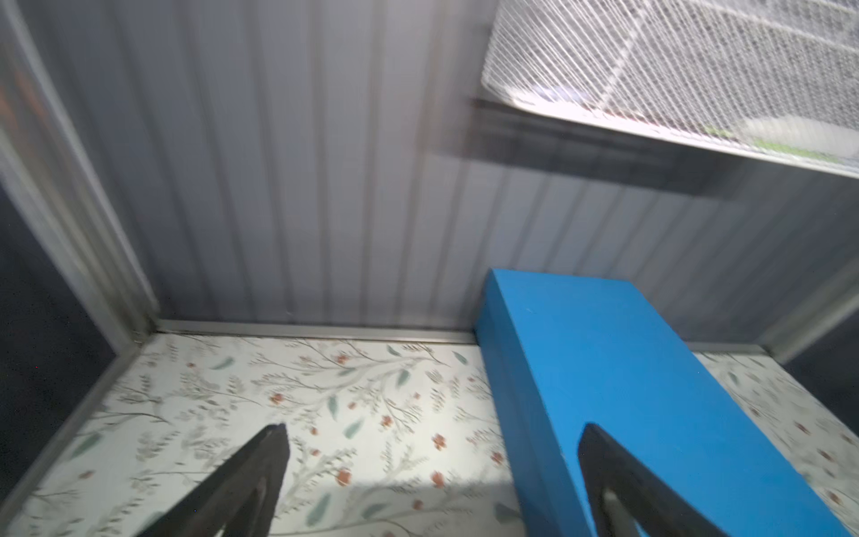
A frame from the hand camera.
Prompt: The blue box at [586, 359] - right of the hand or not?
(A) Yes
(B) No
Response: A

Prompt: Would moving the gripper 0.1 m in its pointing direction leave it still before the blue box at [586, 359]?
(A) No
(B) Yes
Response: B

